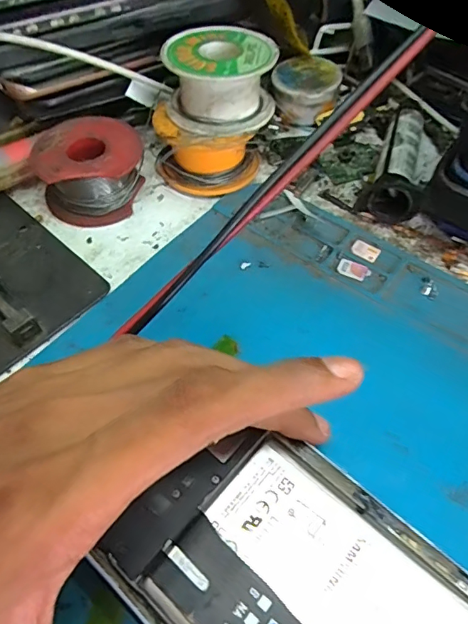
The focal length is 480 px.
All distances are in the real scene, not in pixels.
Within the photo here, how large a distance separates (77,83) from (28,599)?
228 millimetres

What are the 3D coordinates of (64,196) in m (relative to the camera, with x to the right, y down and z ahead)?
(-0.084, -0.058, 0.240)

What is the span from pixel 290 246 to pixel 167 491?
125 millimetres

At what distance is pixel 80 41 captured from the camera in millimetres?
252

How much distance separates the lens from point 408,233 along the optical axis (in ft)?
0.775

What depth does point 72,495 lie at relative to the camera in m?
0.104

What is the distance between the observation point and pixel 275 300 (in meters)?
0.211

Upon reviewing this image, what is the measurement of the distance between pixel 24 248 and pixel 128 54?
4.75 inches

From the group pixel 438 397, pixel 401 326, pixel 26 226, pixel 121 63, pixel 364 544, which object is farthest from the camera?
pixel 121 63

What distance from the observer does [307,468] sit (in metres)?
0.161

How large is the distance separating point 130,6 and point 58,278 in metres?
0.156

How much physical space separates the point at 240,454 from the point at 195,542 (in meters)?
0.031

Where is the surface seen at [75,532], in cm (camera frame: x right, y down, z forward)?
(-3.5, 4.8, 10.5)

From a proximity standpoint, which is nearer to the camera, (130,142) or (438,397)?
(438,397)

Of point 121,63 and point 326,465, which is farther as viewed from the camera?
point 121,63

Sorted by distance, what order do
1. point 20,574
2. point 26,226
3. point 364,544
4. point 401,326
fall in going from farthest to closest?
1. point 26,226
2. point 401,326
3. point 364,544
4. point 20,574

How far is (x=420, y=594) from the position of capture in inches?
5.56

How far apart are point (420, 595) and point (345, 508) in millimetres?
30

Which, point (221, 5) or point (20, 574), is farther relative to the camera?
point (221, 5)

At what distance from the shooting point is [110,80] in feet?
0.826

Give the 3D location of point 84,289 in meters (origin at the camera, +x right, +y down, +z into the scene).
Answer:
(-0.065, -0.010, 0.209)

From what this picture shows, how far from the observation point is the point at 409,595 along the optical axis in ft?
0.463

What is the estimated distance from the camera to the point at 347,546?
14.8 centimetres
